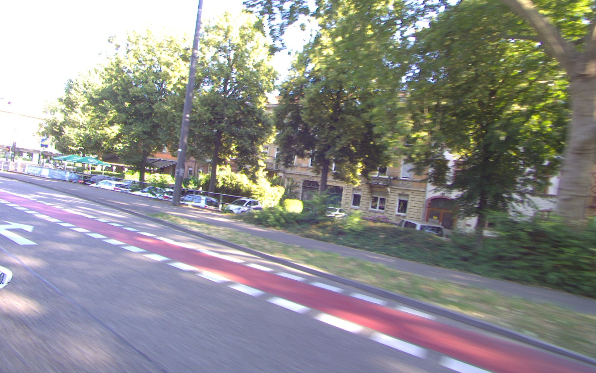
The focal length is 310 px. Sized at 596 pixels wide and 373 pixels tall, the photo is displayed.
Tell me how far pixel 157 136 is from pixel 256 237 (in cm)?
2545

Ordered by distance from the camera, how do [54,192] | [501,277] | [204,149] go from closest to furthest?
[501,277] < [54,192] < [204,149]

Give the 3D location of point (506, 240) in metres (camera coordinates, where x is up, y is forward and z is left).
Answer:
(-1.06, 7.48, -5.07)

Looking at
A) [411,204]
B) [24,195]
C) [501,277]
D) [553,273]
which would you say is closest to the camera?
[553,273]

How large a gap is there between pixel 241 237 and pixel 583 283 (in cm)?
818

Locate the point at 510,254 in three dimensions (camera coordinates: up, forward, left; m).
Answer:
(-1.36, 7.33, -5.05)

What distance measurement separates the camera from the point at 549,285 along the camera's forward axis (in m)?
6.90

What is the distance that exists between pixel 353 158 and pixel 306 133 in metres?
3.73

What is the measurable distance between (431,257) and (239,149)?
2318cm

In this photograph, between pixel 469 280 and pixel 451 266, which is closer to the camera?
pixel 469 280

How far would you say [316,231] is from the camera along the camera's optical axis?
1095 cm

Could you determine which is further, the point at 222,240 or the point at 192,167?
the point at 192,167

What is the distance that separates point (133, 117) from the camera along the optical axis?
101 ft

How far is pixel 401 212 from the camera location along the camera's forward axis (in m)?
37.0

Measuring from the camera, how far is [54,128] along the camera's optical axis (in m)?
47.3

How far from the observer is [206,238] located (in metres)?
8.53

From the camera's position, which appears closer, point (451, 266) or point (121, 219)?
point (451, 266)

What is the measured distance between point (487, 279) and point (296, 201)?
2514cm

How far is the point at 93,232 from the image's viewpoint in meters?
7.45

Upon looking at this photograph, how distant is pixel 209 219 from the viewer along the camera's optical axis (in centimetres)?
1221

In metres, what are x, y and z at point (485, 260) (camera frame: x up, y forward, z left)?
(-1.60, 7.80, -4.73)

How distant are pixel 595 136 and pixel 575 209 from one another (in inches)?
62.3

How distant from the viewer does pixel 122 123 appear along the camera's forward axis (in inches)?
1229
